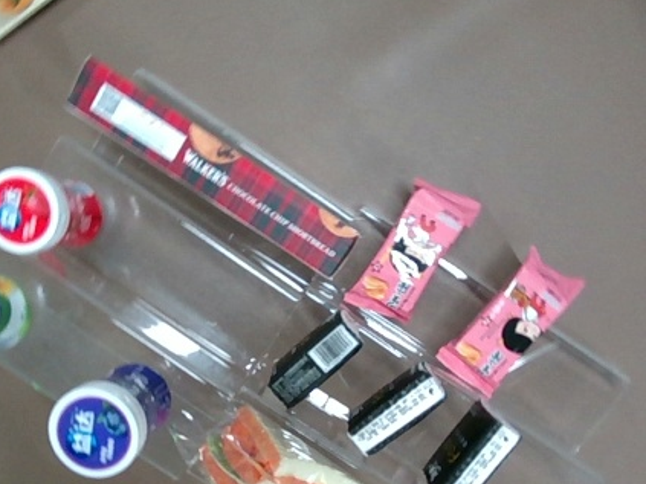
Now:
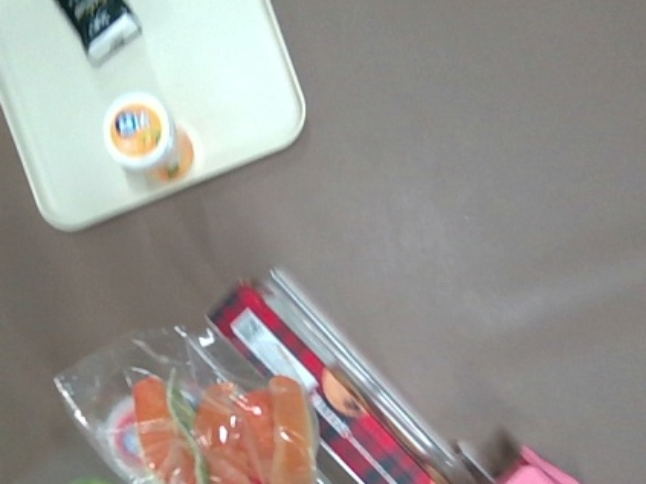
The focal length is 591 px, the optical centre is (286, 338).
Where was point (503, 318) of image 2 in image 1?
[375, 70]
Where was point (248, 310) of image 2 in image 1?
[106, 85]
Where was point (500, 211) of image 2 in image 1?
out of view
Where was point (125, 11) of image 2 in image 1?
out of view
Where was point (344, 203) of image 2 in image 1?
out of view
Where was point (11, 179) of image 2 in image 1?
out of view
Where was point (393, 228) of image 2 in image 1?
[248, 5]
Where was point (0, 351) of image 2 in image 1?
out of view
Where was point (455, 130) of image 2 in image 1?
out of view
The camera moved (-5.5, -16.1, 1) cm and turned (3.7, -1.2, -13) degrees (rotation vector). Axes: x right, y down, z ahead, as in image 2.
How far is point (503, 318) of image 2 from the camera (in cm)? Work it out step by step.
In image 1: (375, 70)
Lens distortion: small
Without the rotation = (375, 70) rotated by (-3.7, 1.2, 13) degrees = (438, 141)
Shift in y = 141 - 318 = -177 px
Pixels from centre = 141 - 338 = -197 px
Depth = (focal length · move down - pixels from centre · move ahead) / shift = (591 · (-16.1) - (-197) · 1) / (-177) = (-9515.1 - (-197)) / (-177) = -9318.1 / (-177) = 52.6 cm
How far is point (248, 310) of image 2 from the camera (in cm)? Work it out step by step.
In image 1: (106, 85)
Lens distortion: small
Without the rotation = (106, 85) rotated by (-3.7, 1.2, 13) degrees = (179, 99)
Shift in y = 99 - 310 = -211 px
Pixels from centre = 99 - 338 = -239 px
Depth = (focal length · move down - pixels from centre · move ahead) / shift = (591 · (-16.1) - (-239) · 1) / (-211) = (-9515.1 - (-239)) / (-211) = -9276.1 / (-211) = 44.0 cm
